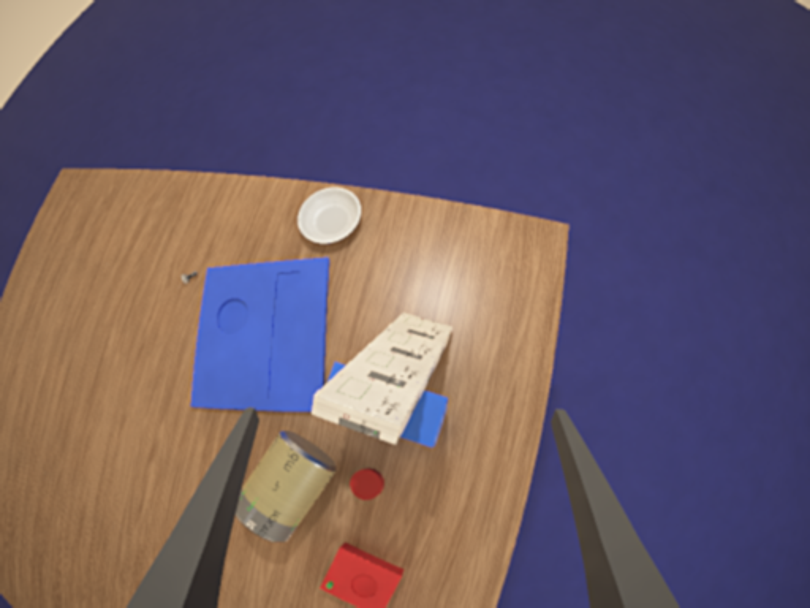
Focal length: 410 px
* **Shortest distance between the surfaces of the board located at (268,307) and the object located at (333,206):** 1.9 centimetres
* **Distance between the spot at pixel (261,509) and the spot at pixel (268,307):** 25.2 centimetres
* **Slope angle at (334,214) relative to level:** 1°
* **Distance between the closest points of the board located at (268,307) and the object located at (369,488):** 8.1 centimetres
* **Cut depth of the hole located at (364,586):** 0.5 centimetres
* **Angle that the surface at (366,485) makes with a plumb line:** 90°
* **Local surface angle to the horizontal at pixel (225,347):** 0°
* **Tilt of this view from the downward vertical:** 20°
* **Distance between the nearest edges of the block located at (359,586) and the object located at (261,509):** 5.1 centimetres
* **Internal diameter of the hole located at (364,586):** 2.9 centimetres
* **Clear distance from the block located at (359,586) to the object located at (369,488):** 6.1 centimetres
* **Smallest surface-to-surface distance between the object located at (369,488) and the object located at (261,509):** 1.8 centimetres
